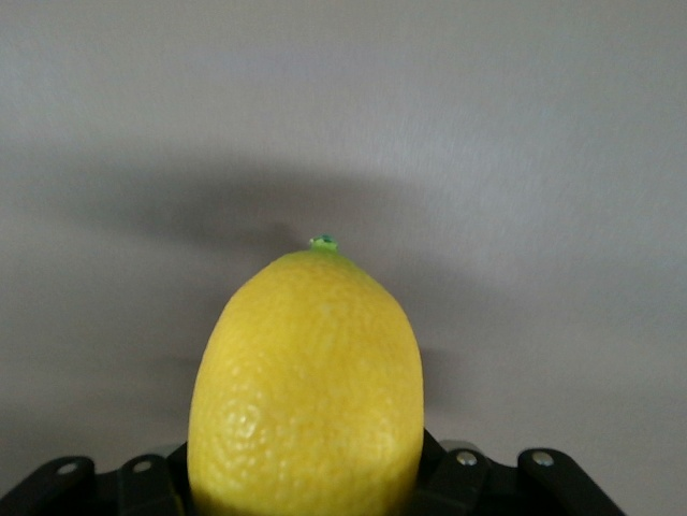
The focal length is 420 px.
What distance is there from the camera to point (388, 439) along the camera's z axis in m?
0.10

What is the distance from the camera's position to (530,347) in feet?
0.53

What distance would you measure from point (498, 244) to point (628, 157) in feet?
0.18

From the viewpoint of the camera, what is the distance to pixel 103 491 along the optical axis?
9.9 cm

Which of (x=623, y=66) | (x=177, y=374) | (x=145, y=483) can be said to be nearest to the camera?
(x=145, y=483)

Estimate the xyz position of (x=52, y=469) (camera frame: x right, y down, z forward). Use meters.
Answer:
(-0.071, 0.051, 0.099)

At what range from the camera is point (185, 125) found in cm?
14.9

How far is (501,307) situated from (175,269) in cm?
12.5

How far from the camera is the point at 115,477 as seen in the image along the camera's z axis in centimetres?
10.2

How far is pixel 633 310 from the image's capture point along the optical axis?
0.513 feet

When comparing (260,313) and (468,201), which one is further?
(468,201)

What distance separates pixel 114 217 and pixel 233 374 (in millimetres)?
95

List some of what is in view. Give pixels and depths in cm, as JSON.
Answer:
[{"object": "lemon", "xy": [306, 376], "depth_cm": 9.5}]

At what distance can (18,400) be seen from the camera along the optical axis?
0.17 meters

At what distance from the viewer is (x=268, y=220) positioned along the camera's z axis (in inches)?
6.08

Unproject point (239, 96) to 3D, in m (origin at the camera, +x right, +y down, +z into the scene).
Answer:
(-0.038, -0.058, 0.147)

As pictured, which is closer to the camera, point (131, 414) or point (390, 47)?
point (390, 47)

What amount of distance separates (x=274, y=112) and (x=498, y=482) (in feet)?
0.43
